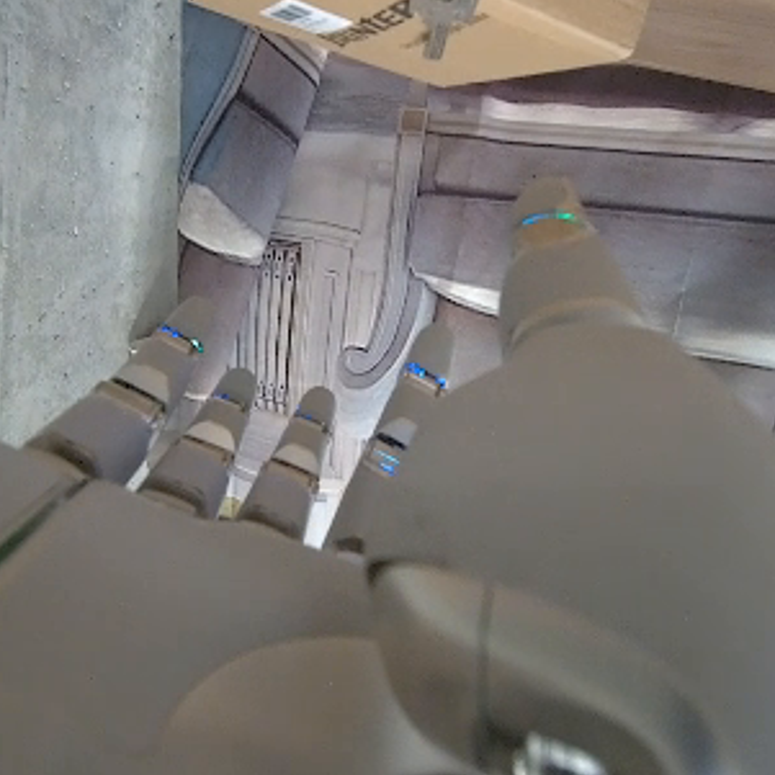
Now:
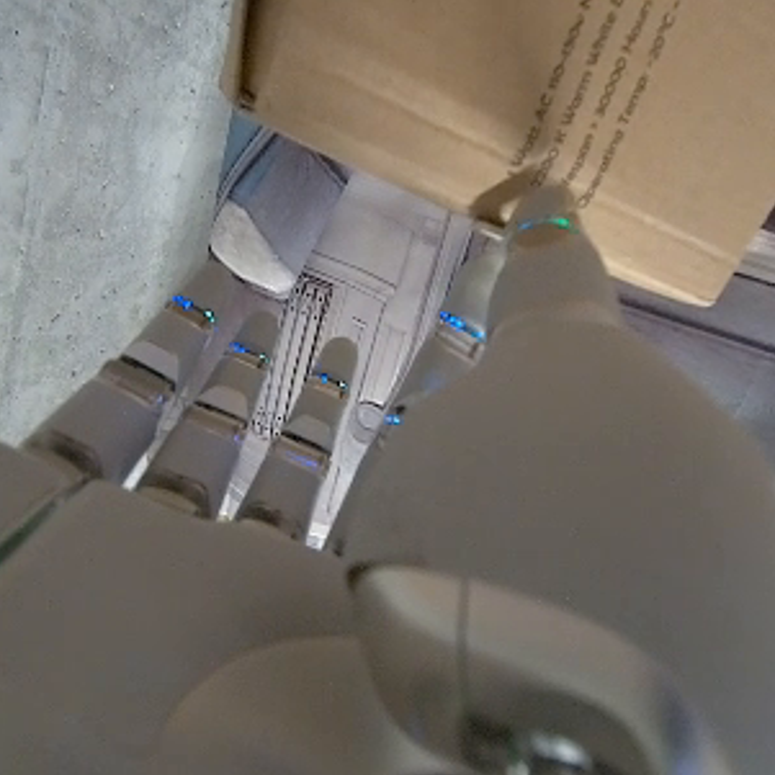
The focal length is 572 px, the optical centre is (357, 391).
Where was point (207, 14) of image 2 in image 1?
[144, 14]
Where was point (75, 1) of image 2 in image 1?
[26, 0]
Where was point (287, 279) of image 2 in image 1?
[257, 244]
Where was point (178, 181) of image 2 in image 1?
[138, 178]
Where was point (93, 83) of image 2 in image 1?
[51, 81]
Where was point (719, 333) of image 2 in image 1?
[657, 211]
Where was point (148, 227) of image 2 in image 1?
[116, 225]
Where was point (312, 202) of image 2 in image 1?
[270, 167]
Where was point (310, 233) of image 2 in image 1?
[272, 197]
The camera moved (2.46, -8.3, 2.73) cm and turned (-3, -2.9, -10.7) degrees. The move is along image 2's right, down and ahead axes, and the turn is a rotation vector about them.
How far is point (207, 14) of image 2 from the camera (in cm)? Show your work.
Match in image 1: (144, 14)
Lens distortion: small, but non-square pixels can throw off triangulation
Depth by eye ≈ 51.5 cm
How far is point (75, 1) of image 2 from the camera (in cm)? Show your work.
Match in image 1: (26, 0)
Lens distortion: small, but non-square pixels can throw off triangulation
Depth by eye ≈ 39.8 cm
